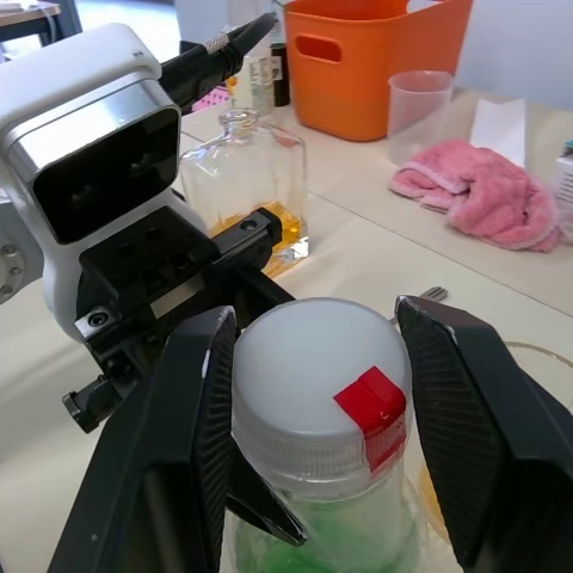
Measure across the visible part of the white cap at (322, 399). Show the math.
Real size ≈ 4.1 cm
Opposite edges: (322, 299), (322, 497)
Size in the image = 497 - 299 = 198 px
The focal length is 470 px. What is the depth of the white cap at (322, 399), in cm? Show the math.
Depth = focal length · real size / size in the image = 470 · 4.1 / 198 = 9.7 cm
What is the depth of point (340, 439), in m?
0.088
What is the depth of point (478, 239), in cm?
43.5
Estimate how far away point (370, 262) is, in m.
0.419
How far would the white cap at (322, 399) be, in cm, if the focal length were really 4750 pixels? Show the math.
Depth = focal length · real size / size in the image = 4750 · 4.1 / 198 = 98.4 cm
